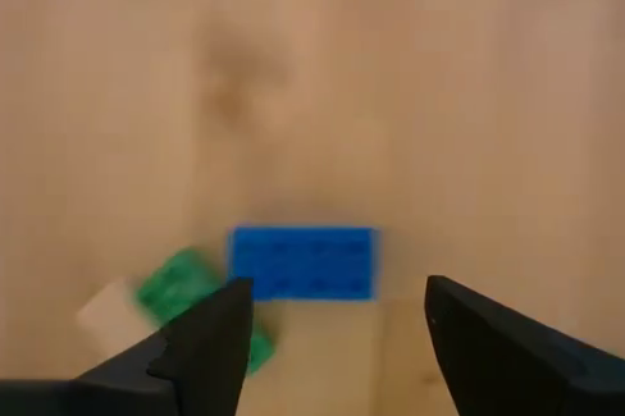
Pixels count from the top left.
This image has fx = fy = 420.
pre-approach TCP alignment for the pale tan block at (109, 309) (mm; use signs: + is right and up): -105, -57
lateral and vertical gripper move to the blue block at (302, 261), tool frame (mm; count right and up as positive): -7, -27
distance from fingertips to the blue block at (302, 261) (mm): 84
